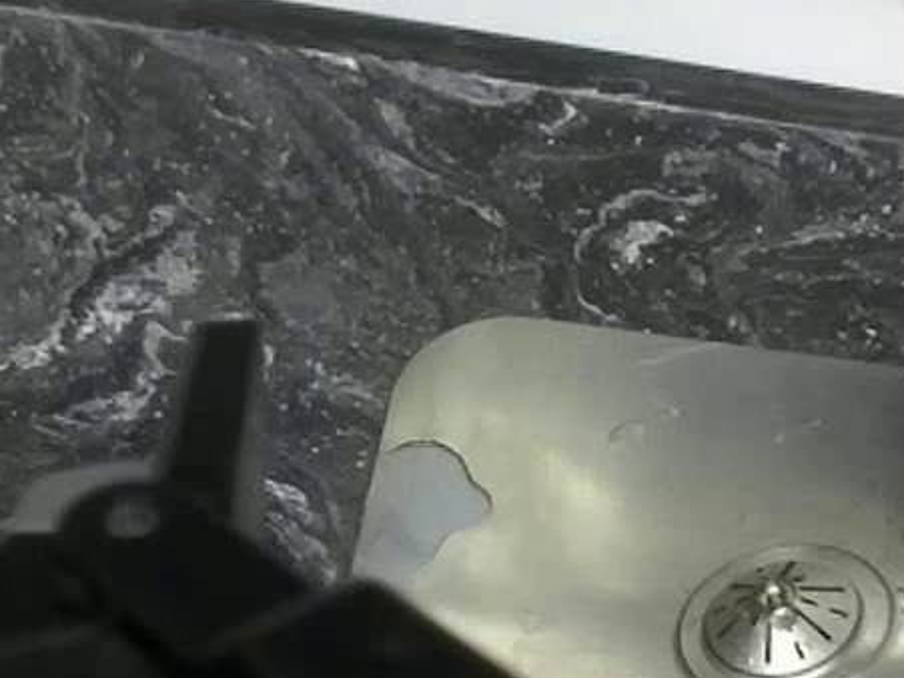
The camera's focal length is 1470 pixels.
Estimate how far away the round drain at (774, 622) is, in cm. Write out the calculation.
True size ≈ 11.7 cm
Edges: (680, 622), (890, 622)
Size in pixels = 890 - 680 = 210 px
Depth = focal length × true size / size in pixels = 1470 × 11.7 / 210 = 81.9 cm
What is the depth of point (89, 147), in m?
0.47
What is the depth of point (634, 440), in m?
0.73
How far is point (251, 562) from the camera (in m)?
0.11
